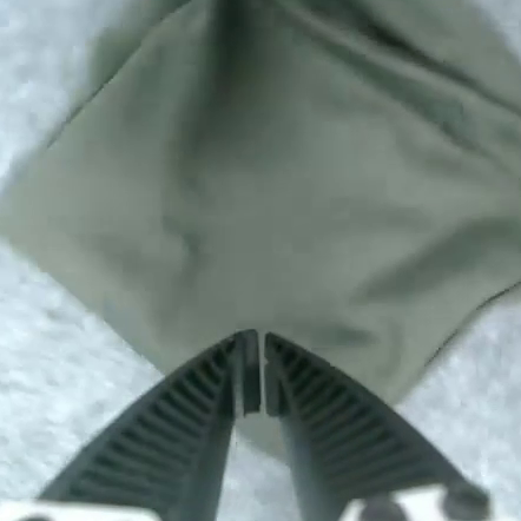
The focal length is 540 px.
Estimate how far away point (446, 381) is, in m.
0.208
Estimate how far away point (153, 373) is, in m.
0.213
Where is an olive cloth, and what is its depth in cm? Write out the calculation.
Position in the image: (322, 162)
Edges: (161, 371), (486, 22)
Span in the image = √((486 − 161)² + (371 − 22)²) = 477 px
Actual span ≈ 16.4 cm
Distance from the camera = focal length × actual span / span in the image = 540 × 16.4 / 477 = 18.6 cm
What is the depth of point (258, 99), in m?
0.166
